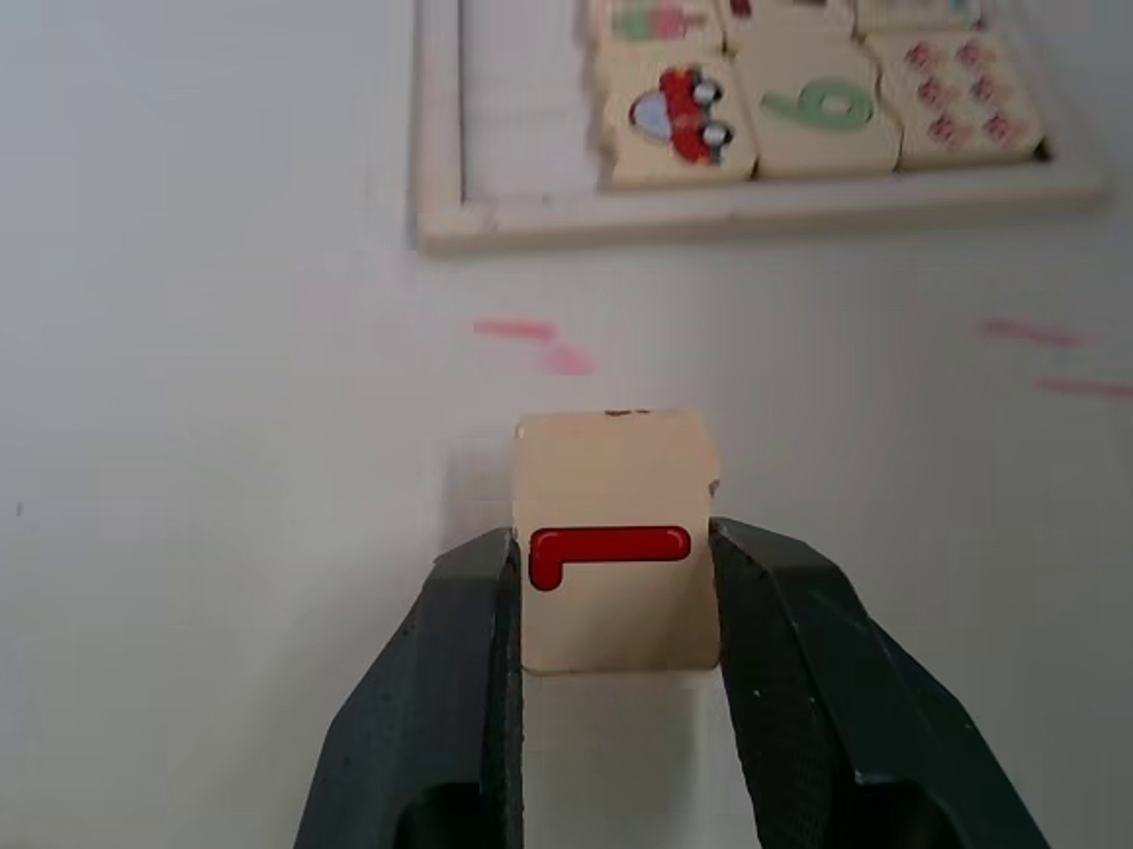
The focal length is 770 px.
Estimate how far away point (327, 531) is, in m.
0.12
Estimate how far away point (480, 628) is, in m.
0.07
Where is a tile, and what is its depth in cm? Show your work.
Location: (822, 122)
Edges: (748, 110), (881, 102)
Apparent size = √((881 − 748)² + (110 − 102)²) = 133 px
Actual size ≈ 2.7 cm
Depth = focal length × actual size ÷ apparent size = 770 × 2.7 ÷ 133 = 15.6 cm
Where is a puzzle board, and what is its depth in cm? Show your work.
Location: (531, 155)
Edges: (417, 127), (1083, 127)
Apparent size = 1083 − 417 = 666 px
Actual size ≈ 13.4 cm
Depth = focal length × actual size ÷ apparent size = 770 × 13.4 ÷ 666 = 15.5 cm
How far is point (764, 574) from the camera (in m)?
0.08
